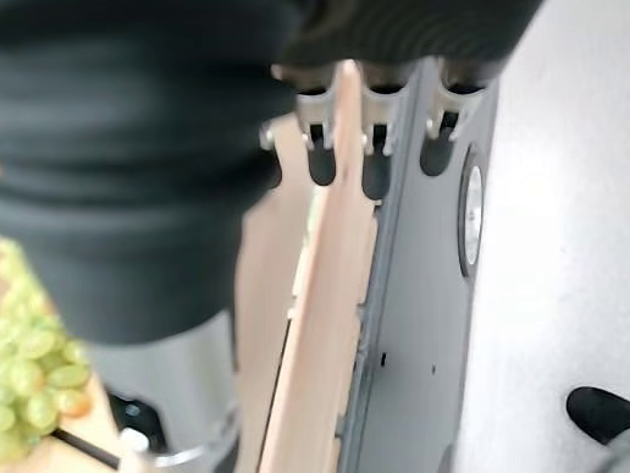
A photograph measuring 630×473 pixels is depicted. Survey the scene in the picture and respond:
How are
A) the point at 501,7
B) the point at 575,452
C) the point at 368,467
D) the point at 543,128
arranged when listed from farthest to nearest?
the point at 543,128 → the point at 575,452 → the point at 368,467 → the point at 501,7

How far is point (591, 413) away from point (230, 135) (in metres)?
0.617

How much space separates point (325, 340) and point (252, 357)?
1.78 inches

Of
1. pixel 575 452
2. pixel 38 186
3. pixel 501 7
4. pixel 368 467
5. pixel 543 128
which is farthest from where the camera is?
pixel 543 128

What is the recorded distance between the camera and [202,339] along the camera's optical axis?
0.215ft

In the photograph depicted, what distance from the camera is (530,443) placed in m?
0.519

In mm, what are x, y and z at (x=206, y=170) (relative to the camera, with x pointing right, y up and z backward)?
(-15, 9, -55)

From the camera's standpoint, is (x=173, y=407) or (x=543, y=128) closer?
(x=173, y=407)

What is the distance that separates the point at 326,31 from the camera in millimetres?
71

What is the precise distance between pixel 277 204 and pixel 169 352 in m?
0.099

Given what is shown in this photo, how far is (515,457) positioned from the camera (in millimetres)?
522

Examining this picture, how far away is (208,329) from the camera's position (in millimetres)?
66

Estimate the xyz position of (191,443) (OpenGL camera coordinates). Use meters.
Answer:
(-0.025, -0.041, -0.074)

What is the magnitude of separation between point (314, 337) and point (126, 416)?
0.107 m

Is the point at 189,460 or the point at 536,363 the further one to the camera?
the point at 536,363

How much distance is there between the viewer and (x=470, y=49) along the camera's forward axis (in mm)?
82

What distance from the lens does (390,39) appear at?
76 mm

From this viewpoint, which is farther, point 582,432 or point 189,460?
point 582,432

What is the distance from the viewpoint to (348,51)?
79 millimetres

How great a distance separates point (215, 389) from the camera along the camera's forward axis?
2.85 inches

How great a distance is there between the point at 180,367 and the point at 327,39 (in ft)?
0.210

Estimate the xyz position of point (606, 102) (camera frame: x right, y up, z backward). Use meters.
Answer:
(0.456, 0.209, -0.618)

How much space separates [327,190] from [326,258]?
0.031 metres
